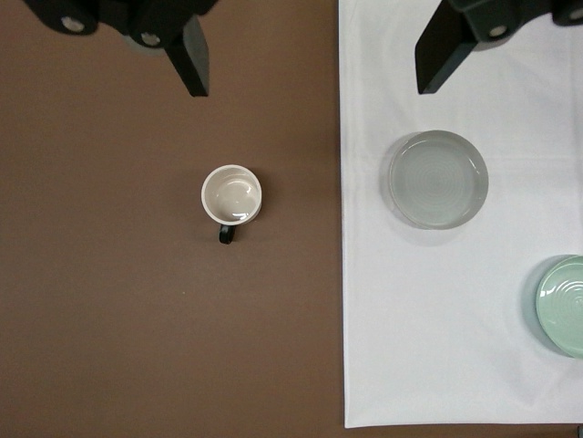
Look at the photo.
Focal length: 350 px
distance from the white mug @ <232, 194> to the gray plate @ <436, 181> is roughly 376 millimetres
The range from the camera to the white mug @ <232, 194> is 638 millimetres.
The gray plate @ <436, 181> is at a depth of 650 millimetres.
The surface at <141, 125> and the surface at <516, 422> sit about 870 millimetres from each other.
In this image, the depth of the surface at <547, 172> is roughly 669 millimetres.
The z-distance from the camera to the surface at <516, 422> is 631 millimetres.
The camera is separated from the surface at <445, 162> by 653 millimetres.
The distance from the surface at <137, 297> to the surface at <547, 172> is 799 millimetres.
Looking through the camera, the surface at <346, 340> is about 629 millimetres away.
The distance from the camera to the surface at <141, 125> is 646 millimetres.
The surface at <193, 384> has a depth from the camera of 614 millimetres.
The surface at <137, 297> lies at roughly 622 millimetres from the camera.
